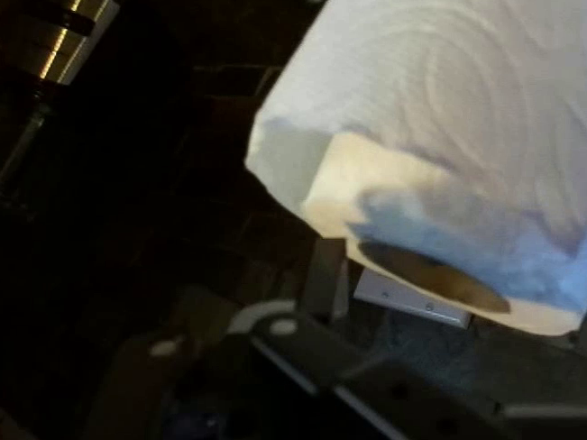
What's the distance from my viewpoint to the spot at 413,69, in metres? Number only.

0.121

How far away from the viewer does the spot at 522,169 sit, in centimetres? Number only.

11.6

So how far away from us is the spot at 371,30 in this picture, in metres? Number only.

0.130

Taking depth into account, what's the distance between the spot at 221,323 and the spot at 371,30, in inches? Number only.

23.9

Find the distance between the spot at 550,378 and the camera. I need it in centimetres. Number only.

45.7

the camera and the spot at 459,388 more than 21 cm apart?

Yes.

